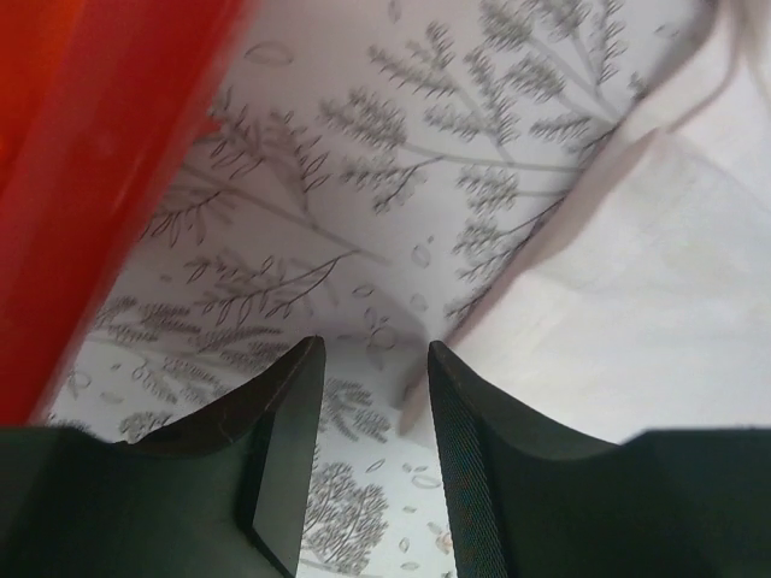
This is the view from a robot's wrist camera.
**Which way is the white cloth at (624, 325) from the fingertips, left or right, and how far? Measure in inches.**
Right: 3.4 in

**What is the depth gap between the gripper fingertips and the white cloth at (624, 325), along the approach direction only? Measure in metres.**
0.012 m

